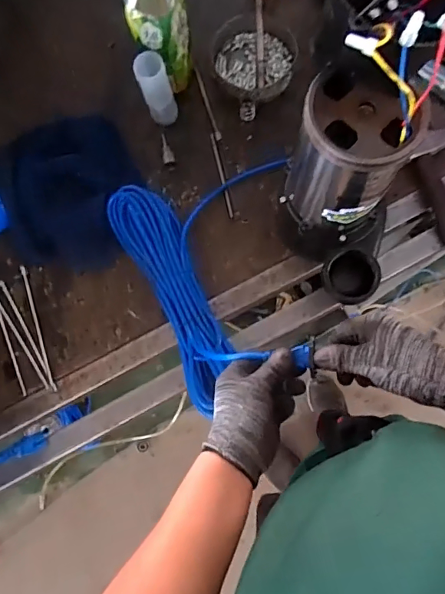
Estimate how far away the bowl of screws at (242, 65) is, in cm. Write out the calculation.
Endpoints: (251, 16), (251, 101)
Physical size: about 14.1 cm
Apparent size = 101 - 16 = 85 px
Focal length: about 460 px
Distance from the camera = focal length * physical size / apparent size = 460 * 14.1 / 85 = 76.3 cm
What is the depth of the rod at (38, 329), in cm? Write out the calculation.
Endpoints: (21, 266), (51, 390)
Physical size: about 19.4 cm
Apparent size = sqrt((51 - 21)^2 + (390 - 266)^2) = 128 px
Distance from the camera = focal length * physical size / apparent size = 460 * 19.4 / 128 = 69.7 cm
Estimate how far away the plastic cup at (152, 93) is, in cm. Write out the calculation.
Endpoints: (143, 51), (167, 126)
Physical size: about 12.3 cm
Apparent size = sqrt((167 - 143)^2 + (126 - 51)^2) = 79 px
Distance from the camera = focal length * physical size / apparent size = 460 * 12.3 / 79 = 71.6 cm
